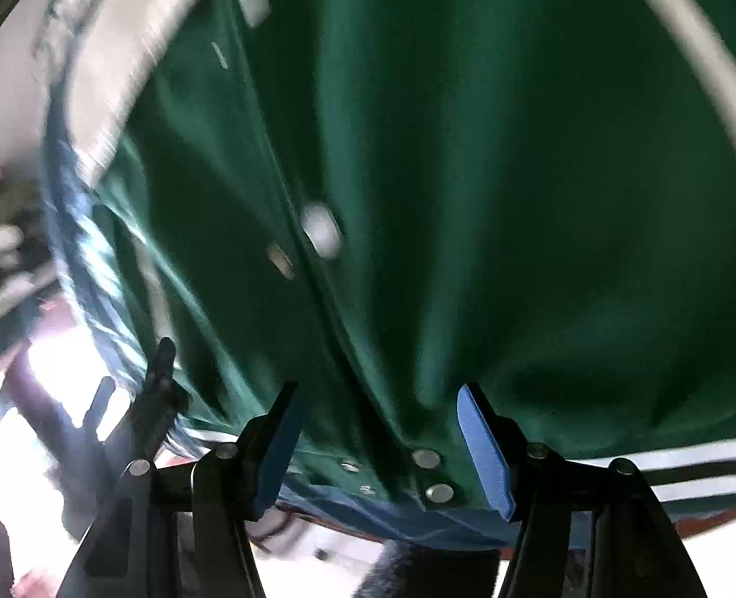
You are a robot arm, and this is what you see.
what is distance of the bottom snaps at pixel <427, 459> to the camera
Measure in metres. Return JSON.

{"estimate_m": 0.136}

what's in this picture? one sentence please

a dark green snap-front jacket with a white-striped hem hangs in front of a black two-fingered gripper with blue pads, against a bright, blurry background.

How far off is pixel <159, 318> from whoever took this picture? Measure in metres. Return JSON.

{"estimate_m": 0.212}

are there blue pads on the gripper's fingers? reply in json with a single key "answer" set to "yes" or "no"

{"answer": "yes"}

